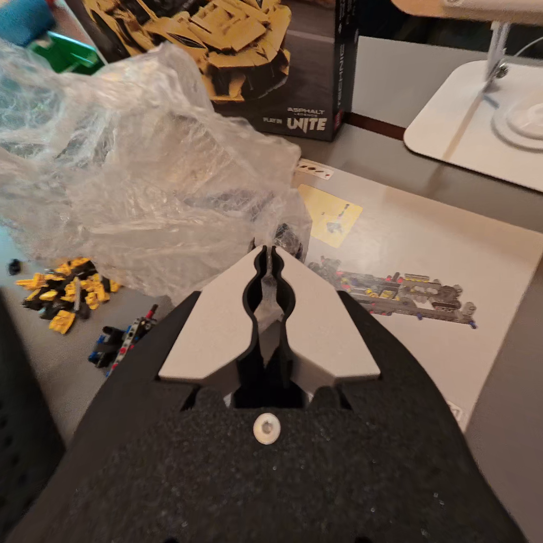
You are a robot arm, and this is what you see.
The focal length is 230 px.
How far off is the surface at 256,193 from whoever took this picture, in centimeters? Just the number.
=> 14.5
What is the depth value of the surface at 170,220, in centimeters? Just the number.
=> 14.0
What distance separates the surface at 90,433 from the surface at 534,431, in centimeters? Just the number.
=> 26.2
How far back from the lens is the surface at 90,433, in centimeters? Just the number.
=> 5.2
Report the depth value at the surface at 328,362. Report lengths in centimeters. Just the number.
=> 6.8
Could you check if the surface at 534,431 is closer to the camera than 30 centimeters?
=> yes
